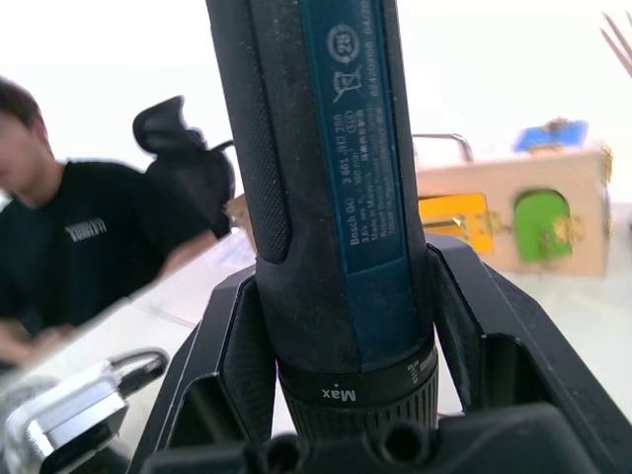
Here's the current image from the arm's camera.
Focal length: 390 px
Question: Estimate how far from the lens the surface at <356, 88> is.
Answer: 63 mm.

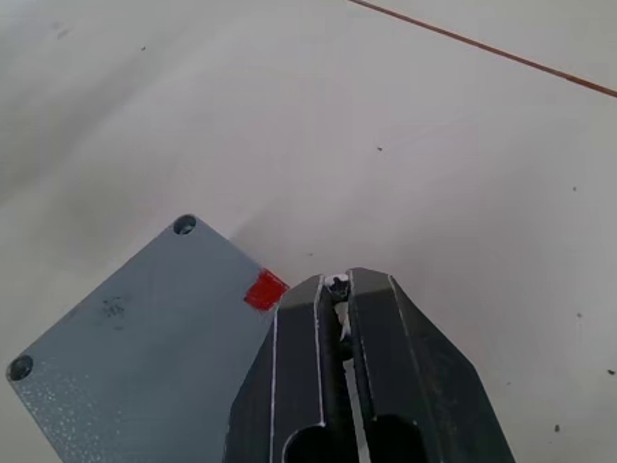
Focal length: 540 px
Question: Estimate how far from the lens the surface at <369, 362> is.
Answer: 69 mm.

